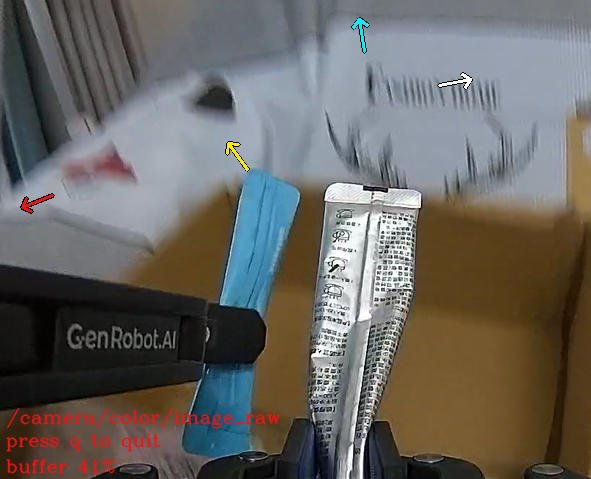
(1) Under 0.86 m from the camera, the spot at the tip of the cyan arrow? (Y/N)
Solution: Y.
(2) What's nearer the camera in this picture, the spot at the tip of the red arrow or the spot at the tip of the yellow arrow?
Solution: The spot at the tip of the red arrow.
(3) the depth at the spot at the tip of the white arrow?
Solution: Approximately 0.465 m.
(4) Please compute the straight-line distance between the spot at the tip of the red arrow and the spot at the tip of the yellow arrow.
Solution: Approximately 0.196 m.
